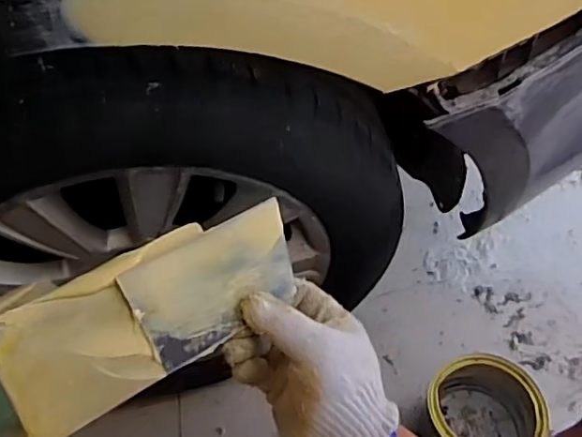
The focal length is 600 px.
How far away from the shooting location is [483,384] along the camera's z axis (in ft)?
3.138

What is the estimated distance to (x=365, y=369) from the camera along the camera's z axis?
0.422 meters

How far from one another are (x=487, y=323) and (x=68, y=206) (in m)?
0.734

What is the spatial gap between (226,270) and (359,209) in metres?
0.296

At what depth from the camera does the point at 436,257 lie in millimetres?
1120

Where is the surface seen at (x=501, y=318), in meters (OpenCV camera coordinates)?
(0.365, 0.173, 1.041)

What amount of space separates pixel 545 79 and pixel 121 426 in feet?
2.634

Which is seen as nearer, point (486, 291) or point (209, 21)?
point (209, 21)

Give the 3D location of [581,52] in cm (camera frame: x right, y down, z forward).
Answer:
(25.8, -14.7, 53.4)

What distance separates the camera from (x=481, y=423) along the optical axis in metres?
0.931

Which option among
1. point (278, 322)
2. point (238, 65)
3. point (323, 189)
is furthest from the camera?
point (323, 189)

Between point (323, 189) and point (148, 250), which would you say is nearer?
point (148, 250)

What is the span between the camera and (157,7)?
39.5cm

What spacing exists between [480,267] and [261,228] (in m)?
0.748

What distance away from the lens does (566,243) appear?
3.674 ft

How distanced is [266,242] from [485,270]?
74.6 centimetres

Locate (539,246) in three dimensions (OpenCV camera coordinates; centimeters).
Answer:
(46.3, 5.2, 112.2)

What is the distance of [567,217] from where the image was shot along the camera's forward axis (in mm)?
1153

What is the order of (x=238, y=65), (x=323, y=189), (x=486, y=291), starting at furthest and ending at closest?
(x=486, y=291) → (x=323, y=189) → (x=238, y=65)

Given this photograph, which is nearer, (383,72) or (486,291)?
(383,72)

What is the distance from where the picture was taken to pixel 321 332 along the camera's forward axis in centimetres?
41.7

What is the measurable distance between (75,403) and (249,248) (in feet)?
0.524

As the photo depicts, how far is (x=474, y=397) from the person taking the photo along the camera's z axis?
3.117 feet
